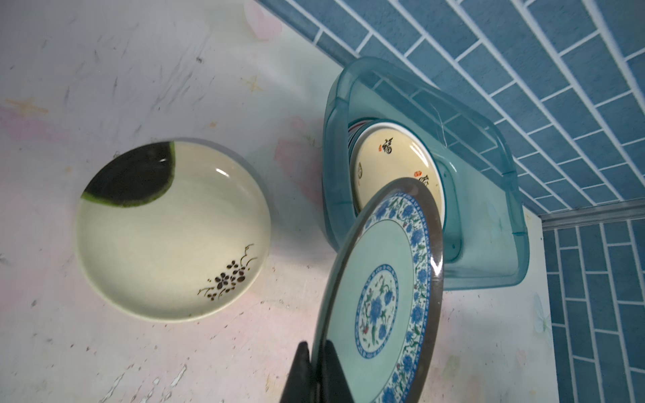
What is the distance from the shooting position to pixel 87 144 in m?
0.19

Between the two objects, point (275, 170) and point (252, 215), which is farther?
point (275, 170)

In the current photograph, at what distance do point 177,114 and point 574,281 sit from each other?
915 millimetres

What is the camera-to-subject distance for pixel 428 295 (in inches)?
6.88

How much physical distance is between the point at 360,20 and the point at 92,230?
39.3cm

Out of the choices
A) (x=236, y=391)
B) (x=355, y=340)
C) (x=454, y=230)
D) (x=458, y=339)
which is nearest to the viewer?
(x=355, y=340)

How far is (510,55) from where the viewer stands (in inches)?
12.64

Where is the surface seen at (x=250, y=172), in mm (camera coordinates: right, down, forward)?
(-73, -46, 256)

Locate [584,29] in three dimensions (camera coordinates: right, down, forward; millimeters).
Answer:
(330, -216, 279)

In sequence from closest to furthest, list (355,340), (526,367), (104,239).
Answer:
(355,340)
(104,239)
(526,367)

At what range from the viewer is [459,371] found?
1.173 ft

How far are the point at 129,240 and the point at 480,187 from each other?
60.3cm

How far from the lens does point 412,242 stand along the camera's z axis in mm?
159

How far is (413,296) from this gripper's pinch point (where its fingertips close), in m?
0.10

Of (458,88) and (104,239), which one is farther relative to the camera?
(458,88)

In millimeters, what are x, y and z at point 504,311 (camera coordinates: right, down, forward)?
(381, 178, 452)

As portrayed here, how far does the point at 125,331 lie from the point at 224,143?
18.2 centimetres

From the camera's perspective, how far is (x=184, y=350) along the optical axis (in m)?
0.20

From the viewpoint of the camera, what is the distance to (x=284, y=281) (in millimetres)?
251

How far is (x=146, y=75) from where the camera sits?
8.84 inches

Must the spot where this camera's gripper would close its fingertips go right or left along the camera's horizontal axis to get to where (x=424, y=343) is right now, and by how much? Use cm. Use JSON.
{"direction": "right", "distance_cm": 8.4}

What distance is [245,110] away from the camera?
10.51 inches

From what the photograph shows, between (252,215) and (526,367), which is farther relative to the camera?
(526,367)

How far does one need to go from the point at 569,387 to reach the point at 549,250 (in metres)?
0.31

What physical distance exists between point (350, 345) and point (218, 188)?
191mm

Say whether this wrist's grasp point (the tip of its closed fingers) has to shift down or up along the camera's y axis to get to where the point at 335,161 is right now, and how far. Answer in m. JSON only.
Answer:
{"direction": "up", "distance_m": 0.099}

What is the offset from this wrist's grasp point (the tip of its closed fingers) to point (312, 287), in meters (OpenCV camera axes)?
(-0.003, 0.028, 0.170)
